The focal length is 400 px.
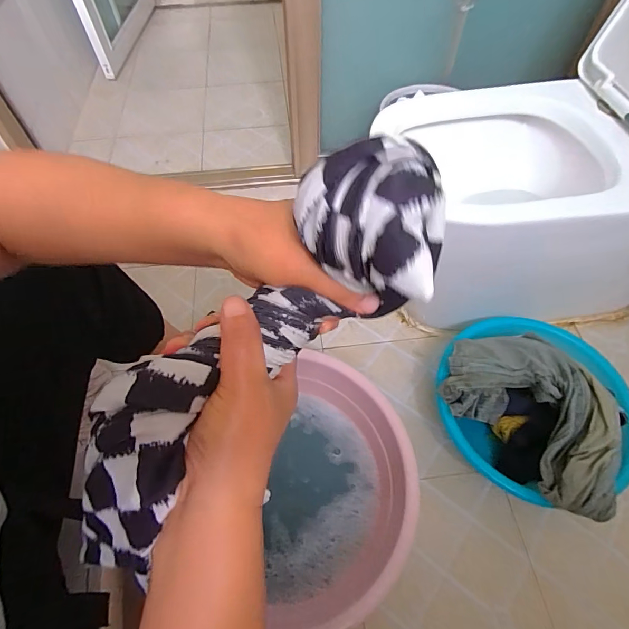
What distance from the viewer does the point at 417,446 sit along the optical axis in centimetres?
78.9

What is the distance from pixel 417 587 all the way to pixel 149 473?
0.666m

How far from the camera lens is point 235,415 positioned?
0.212 meters

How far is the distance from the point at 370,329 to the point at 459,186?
1.184 ft

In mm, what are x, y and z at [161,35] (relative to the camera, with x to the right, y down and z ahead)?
(-636, -1157, 1641)

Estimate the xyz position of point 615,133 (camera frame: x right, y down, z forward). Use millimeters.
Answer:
(534, -321, 702)

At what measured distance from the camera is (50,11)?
1.352 metres

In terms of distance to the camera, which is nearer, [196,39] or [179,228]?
[179,228]

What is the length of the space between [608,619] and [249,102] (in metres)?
1.677

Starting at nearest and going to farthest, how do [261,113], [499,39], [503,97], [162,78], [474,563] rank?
[474,563], [503,97], [499,39], [261,113], [162,78]

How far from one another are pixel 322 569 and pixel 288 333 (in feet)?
1.763

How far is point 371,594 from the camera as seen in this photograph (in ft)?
1.667

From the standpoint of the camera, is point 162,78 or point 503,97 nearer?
point 503,97

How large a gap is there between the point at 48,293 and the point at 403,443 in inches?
21.69

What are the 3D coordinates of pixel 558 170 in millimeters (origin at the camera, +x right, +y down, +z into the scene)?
(432, -254, 699)

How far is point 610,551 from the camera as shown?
707mm

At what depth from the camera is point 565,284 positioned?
789 mm

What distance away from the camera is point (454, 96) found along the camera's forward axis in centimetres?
80.4

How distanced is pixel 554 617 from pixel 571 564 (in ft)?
0.295

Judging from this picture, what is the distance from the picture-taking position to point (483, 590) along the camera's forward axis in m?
0.678

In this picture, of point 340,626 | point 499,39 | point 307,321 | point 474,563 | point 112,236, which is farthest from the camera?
point 499,39

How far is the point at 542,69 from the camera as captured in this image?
99.0cm
